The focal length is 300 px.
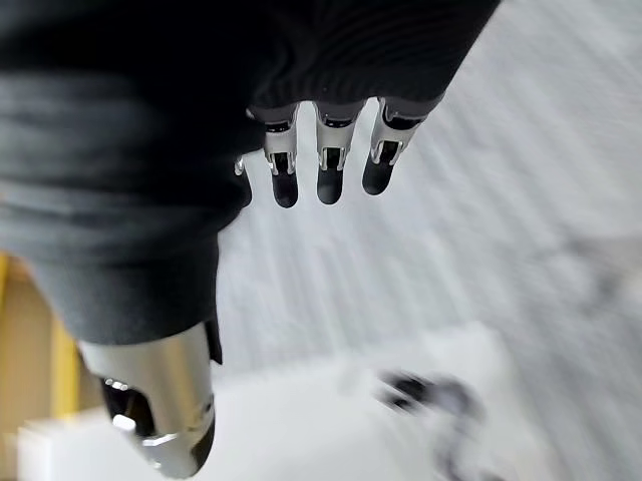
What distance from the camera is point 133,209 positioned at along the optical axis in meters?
0.051

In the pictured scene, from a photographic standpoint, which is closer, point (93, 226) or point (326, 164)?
point (93, 226)

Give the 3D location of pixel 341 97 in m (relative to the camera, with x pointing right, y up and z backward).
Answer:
(0.007, 0.036, -0.070)

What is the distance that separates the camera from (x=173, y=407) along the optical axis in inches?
2.68

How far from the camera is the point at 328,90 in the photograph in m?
0.066

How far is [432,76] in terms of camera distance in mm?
73

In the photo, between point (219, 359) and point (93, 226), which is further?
point (219, 359)

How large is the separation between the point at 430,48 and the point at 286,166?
10.1 centimetres

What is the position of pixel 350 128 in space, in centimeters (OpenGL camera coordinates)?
(1.9, 5.9, -14.3)

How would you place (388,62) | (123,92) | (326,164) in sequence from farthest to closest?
(326,164) > (388,62) > (123,92)

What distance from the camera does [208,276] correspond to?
0.064 meters

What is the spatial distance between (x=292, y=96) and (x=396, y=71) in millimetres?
25

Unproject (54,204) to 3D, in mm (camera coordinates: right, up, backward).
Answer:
(-41, 8, -47)

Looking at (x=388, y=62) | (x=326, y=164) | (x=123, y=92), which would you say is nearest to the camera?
(x=123, y=92)

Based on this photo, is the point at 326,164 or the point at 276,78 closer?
the point at 276,78

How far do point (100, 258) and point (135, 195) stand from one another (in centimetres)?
1.2

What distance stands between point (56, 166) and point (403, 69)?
0.228 feet

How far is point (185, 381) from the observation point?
0.067 metres

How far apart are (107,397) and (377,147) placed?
0.140 m

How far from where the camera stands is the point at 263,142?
0.065 metres

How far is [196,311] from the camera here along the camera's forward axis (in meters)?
0.062

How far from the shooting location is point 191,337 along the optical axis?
0.063 metres

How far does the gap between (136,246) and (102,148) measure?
0.053 feet
